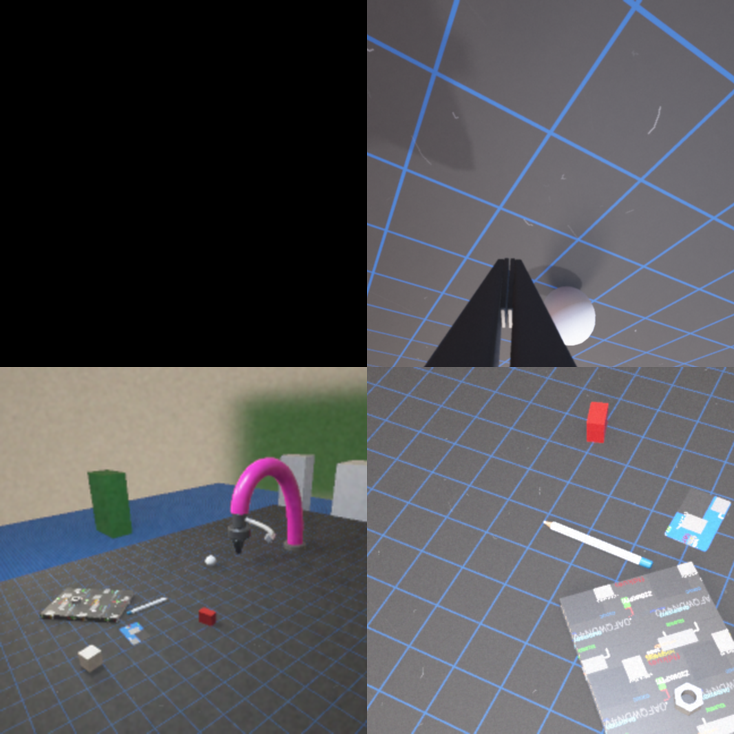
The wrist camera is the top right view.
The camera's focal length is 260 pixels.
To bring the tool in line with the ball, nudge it right.
